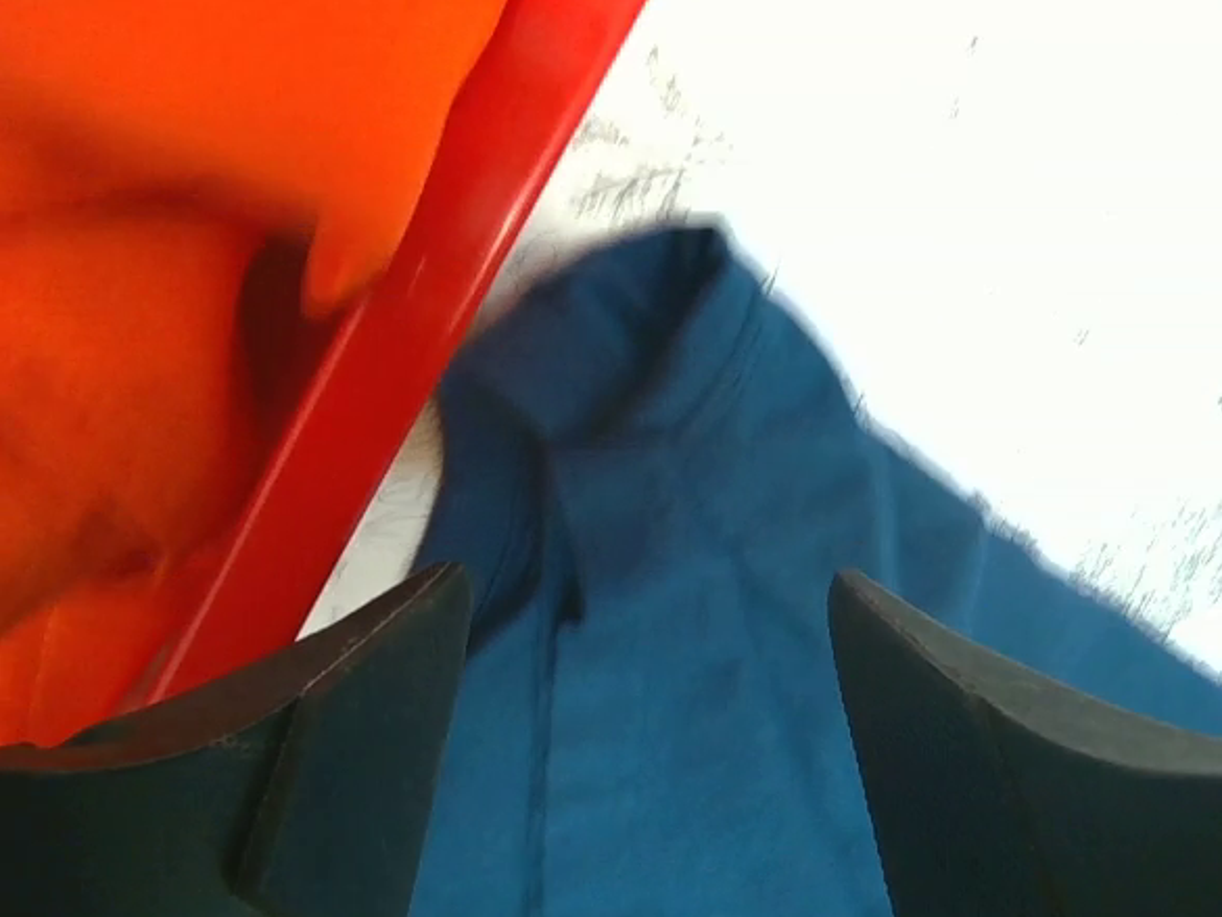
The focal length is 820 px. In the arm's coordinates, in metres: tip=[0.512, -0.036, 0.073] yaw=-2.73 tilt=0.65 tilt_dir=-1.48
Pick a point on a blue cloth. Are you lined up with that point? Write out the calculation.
Blue cloth: pixel (669, 477)
Going straight down, the gripper lands at: (595, 507)
Gap right in the image ≈ 0.018 m
Gap up in the image ≈ 0.006 m
Image right, in the arm's axes = (cos(yaw), sin(yaw)) = (cos(-2.73), sin(-2.73)) = (-0.916, -0.400)
Image up, in the arm's axes = (-sin(yaw), cos(yaw)) = (0.400, -0.916)
Move = gap right × image right + gap up × image up = 0.018 × (-0.916, -0.400) + 0.006 × (0.400, -0.916) = (-0.014, -0.013) m
New position = tip + move = (0.512, -0.036) + (-0.014, -0.013) = (0.498, -0.049) m
Distance to move = √((-0.014)² + (-0.013)²) = 0.019 m
Lined up (within 0.02 m)? 0.019 < 0.02, so yes
